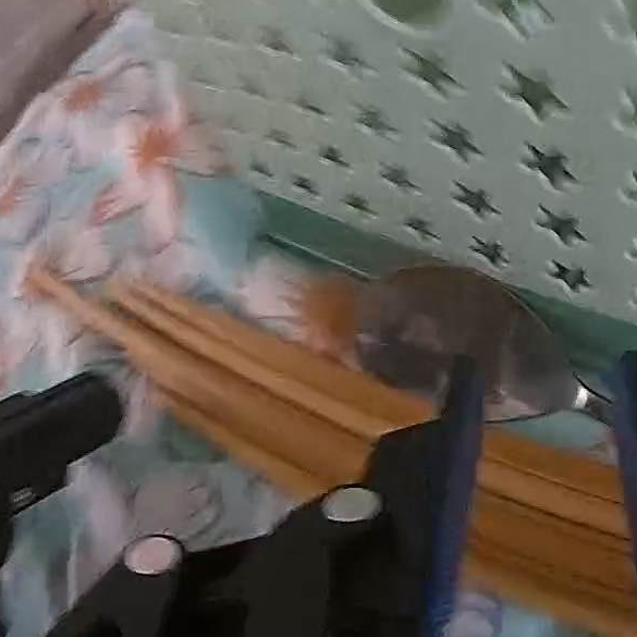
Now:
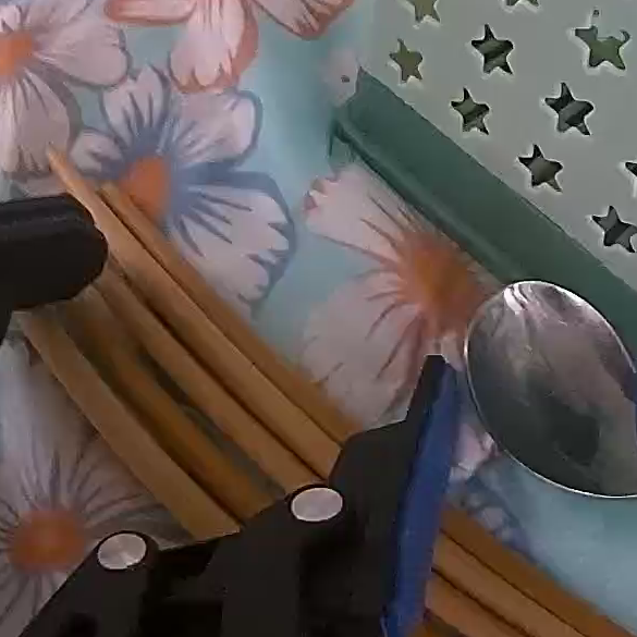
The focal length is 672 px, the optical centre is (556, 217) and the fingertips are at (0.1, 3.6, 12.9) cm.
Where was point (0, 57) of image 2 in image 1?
[33, 287]
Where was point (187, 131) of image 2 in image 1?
[161, 277]
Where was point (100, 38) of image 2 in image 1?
[93, 243]
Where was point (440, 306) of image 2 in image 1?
[335, 336]
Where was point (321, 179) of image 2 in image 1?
[243, 278]
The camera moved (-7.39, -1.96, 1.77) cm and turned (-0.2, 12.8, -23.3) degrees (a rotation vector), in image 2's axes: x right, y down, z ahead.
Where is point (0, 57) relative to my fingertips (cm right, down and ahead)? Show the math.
Match in image 1: (33, 287)
Lens distortion: too large to triangulate
Depth ≈ 12.1 cm
Right of the camera ≈ -13.9 cm
Down from the camera ≈ -4.0 cm
Offset = (right, down, depth) − fingertips = (-13.9, -4.0, 12.1) − (0.1, 3.6, 12.9) = (-14.0, -7.6, -0.8) cm
If I closed now, would that point be between the fingertips? no
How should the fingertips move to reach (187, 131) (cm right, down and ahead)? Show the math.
Match in image 1: (161, 277)
Lens distortion: too large to triangulate
Depth ≈ 13.1 cm
Right of the camera ≈ -8.1 cm
Down from the camera ≈ -1.9 cm
Offset = (right, down, depth) − fingertips = (-8.1, -1.9, 13.1) − (0.1, 3.6, 12.9) = (-8.2, -5.5, 0.2) cm
If I closed now, would that point be between the fingertips? no
